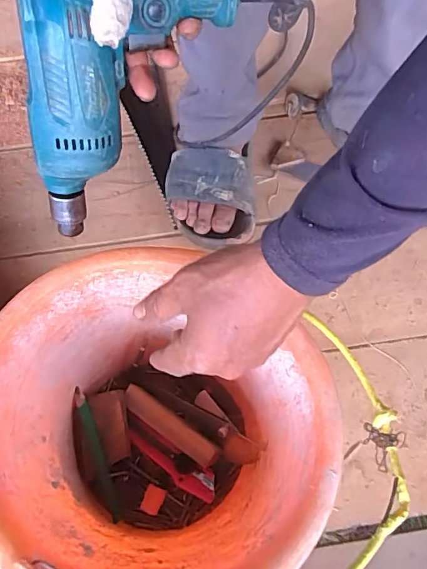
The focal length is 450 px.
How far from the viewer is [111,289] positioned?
43.2 centimetres

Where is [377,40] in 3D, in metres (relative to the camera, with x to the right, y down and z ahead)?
(0.192, -0.286, 0.529)

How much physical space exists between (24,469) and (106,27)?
13.69 inches

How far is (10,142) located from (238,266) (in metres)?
0.577

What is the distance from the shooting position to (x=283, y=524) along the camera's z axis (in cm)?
32.8

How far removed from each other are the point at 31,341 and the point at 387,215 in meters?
0.318

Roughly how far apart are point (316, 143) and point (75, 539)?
601mm

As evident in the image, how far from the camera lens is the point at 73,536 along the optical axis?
35.4 centimetres

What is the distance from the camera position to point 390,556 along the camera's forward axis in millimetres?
470

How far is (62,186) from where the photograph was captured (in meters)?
0.403

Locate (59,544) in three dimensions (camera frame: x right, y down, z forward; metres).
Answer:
(-0.113, 0.190, 0.330)

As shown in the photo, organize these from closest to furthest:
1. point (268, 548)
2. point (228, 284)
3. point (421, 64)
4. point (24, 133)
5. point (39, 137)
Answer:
1. point (421, 64)
2. point (228, 284)
3. point (268, 548)
4. point (39, 137)
5. point (24, 133)

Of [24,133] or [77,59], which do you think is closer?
[77,59]

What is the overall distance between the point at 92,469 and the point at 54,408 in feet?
0.248

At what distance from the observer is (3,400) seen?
1.238 ft

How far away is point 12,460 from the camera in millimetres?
365

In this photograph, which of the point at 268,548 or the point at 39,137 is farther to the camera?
the point at 39,137

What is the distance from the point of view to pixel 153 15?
0.343 m

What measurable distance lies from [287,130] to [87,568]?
626 mm

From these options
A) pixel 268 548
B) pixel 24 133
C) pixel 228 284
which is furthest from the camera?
pixel 24 133

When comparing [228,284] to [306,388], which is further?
[306,388]

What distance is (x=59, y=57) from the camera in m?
0.326

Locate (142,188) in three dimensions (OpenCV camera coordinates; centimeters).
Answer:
(-10.4, -14.1, 66.2)
